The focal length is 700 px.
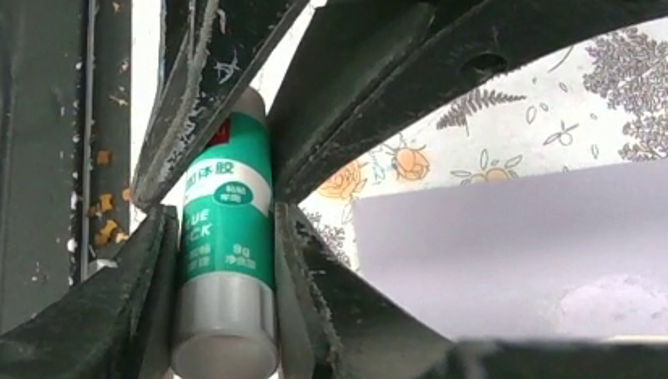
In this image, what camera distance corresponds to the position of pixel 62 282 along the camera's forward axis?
1.210 feet

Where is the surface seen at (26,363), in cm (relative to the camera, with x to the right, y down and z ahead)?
(-3.0, 1.7, 6.6)

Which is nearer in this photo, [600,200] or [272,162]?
[272,162]

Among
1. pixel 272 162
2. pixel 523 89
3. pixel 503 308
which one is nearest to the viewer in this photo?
pixel 272 162

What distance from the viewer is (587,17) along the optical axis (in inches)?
4.66

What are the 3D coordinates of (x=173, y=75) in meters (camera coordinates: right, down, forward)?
(-0.038, -0.027, 0.160)

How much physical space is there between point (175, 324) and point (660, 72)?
34.4 centimetres

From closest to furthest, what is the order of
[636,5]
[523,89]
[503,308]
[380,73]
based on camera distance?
1. [636,5]
2. [380,73]
3. [503,308]
4. [523,89]

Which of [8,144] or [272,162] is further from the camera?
[8,144]

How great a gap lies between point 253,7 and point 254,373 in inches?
2.57

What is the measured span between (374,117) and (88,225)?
282 mm

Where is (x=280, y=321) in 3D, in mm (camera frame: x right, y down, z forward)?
(-10, 23, 128)

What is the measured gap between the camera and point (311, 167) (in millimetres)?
155

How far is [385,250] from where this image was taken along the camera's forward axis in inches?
14.42

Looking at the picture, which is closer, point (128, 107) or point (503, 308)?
point (503, 308)

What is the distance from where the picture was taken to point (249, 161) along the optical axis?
15.0 cm

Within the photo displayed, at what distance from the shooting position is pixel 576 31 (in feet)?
0.403

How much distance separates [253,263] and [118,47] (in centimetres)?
32.5

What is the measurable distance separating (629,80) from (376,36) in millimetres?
284

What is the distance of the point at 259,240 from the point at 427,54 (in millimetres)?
47

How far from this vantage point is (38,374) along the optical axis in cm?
6.1

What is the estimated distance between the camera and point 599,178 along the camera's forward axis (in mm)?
373

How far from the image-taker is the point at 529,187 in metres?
0.373
